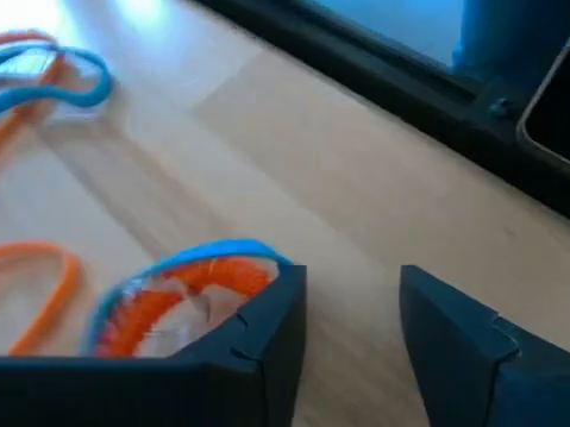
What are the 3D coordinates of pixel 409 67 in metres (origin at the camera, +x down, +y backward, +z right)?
(-0.056, -0.144, 0.048)

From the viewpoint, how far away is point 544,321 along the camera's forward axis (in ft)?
0.327

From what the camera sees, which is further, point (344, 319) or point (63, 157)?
point (63, 157)

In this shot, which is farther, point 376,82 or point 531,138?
point 376,82

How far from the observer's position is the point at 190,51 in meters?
0.179

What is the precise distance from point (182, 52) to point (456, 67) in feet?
0.391

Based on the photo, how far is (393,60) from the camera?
14.7cm

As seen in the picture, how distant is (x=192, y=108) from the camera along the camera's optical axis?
0.162 metres

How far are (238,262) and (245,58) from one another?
0.320 ft

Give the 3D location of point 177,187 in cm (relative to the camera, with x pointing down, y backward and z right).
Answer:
(-1.0, -14.4, -3.9)

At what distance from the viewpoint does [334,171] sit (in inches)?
5.31

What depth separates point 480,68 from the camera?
137 millimetres

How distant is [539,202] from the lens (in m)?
0.116

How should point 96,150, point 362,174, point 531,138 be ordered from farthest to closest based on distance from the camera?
point 96,150 → point 362,174 → point 531,138

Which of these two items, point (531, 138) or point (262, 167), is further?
point (262, 167)

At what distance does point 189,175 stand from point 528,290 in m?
0.118

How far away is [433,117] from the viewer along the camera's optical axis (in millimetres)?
134

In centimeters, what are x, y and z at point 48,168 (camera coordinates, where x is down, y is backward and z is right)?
(-1.8, -16.0, -9.4)

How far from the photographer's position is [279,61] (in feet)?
0.543

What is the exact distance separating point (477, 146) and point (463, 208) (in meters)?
0.023

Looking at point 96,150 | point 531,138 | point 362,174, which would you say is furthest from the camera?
point 96,150

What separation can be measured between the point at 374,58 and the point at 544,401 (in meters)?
0.135

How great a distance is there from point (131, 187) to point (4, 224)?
49mm
